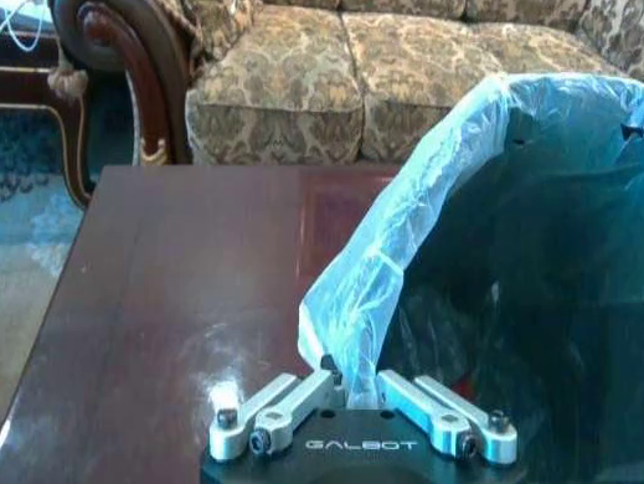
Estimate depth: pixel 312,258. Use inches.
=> 27.1 in
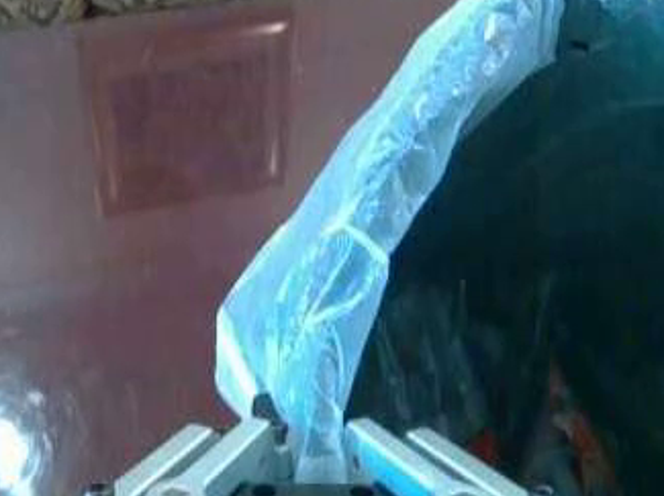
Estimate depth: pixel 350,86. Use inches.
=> 30.1 in
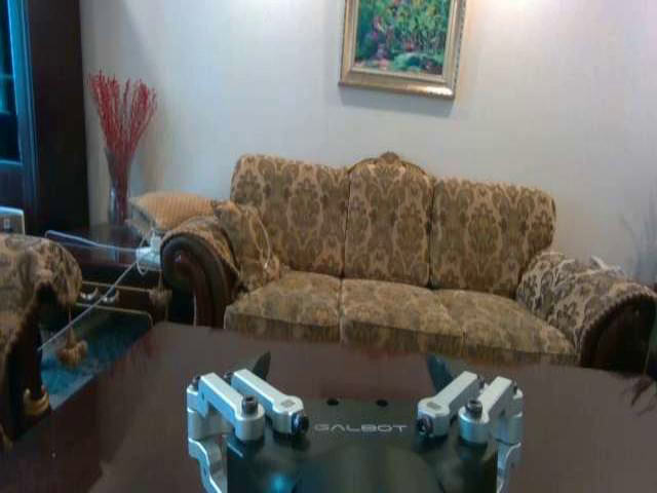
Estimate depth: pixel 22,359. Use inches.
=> 40.3 in
